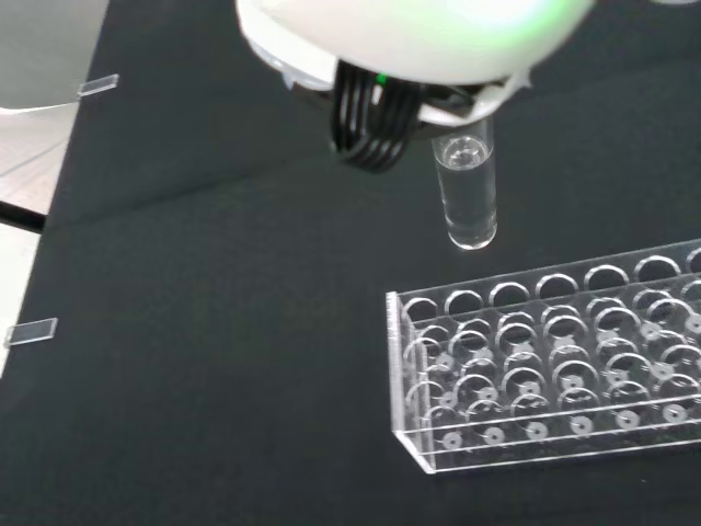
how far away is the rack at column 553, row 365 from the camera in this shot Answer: Maybe 0.392 metres.
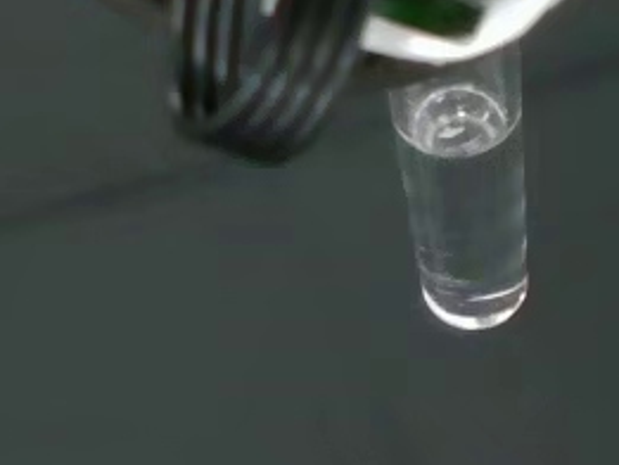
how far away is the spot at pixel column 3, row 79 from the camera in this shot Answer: Maybe 0.573 metres.
